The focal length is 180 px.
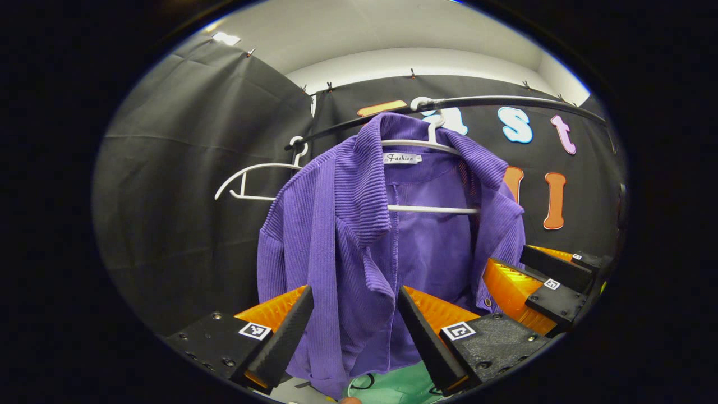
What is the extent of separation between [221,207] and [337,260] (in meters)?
0.513

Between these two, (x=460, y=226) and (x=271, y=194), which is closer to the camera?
(x=460, y=226)

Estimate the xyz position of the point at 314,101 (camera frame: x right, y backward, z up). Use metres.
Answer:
(-0.299, -1.002, 0.791)

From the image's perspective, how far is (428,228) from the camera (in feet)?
0.803

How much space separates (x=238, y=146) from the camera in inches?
20.50

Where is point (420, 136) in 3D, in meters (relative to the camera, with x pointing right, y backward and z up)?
(0.088, -0.227, 0.111)

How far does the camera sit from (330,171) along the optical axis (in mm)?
189

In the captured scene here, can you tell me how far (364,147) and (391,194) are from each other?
8.9 cm

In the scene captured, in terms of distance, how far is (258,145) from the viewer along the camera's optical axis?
24.31 inches

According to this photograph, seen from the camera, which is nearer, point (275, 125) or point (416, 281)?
point (416, 281)

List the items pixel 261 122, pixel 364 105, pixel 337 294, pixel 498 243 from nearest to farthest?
pixel 498 243 → pixel 337 294 → pixel 261 122 → pixel 364 105

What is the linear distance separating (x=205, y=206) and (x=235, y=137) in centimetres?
30.1

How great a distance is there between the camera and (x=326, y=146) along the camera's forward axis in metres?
0.949

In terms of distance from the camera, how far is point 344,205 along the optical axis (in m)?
0.189

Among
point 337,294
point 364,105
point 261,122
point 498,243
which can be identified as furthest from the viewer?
point 364,105

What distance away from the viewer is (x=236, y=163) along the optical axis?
0.523m

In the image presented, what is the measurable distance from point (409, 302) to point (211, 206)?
596mm

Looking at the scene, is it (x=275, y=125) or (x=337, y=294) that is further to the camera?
(x=275, y=125)

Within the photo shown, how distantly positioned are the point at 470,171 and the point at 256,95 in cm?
84.6

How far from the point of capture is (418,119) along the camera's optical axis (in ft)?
0.734

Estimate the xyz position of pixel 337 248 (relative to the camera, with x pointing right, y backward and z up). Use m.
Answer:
(-0.022, -0.187, -0.054)

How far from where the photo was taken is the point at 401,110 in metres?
0.243

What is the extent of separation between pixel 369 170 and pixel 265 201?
63.7 centimetres
